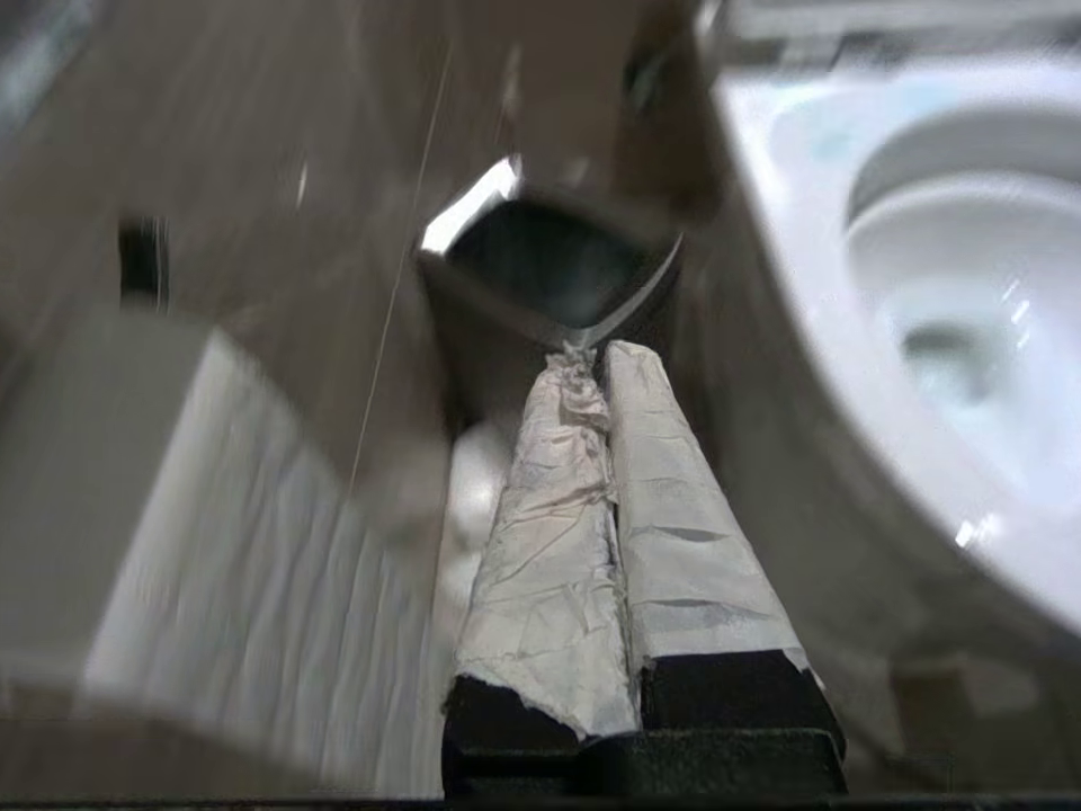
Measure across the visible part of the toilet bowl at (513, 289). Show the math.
Real size ~ 22.7 cm
Edges: (436, 325), (655, 223)
Size in pixels = sqrt((655 - 436)**2 + (325 - 223)**2) = 242 px
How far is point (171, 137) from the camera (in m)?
0.335
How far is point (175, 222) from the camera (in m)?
0.340
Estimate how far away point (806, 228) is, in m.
0.484
